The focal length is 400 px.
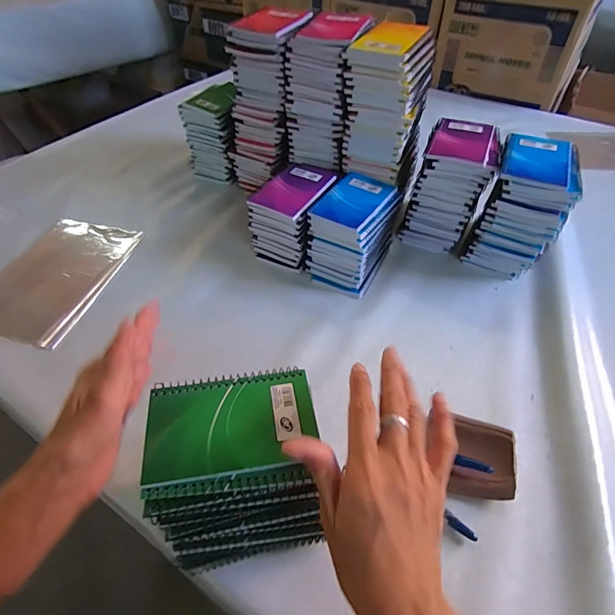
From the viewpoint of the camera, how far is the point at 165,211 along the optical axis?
2.465ft

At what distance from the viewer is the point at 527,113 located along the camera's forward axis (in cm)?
112.0

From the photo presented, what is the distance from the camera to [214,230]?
722mm

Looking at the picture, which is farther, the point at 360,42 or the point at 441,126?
the point at 441,126

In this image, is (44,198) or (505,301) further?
(44,198)

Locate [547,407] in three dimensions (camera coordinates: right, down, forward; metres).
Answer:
(0.288, 0.119, 0.475)

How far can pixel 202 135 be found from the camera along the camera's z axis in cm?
78.6

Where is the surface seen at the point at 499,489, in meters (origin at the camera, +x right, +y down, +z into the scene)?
(0.192, 0.183, 0.398)

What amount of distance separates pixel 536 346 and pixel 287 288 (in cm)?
35.9

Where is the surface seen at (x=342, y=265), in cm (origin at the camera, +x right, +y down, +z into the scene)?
(5.2, -6.2, 59.0)

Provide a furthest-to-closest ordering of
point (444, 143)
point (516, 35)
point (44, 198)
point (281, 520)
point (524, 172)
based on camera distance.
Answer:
point (516, 35) > point (44, 198) > point (444, 143) > point (524, 172) > point (281, 520)

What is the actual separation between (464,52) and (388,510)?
1.283 meters

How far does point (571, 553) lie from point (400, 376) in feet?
0.893

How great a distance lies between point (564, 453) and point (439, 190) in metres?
0.390

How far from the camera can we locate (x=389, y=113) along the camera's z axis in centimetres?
56.3

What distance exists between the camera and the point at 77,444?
10.01 inches

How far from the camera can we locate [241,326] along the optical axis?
55.5 cm

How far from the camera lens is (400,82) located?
52.9cm

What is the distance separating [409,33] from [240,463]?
61.6 centimetres

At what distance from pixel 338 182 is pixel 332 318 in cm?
22.2

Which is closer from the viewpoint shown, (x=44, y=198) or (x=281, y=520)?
(x=281, y=520)

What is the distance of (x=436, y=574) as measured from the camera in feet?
0.738

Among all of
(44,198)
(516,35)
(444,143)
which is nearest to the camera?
(444,143)
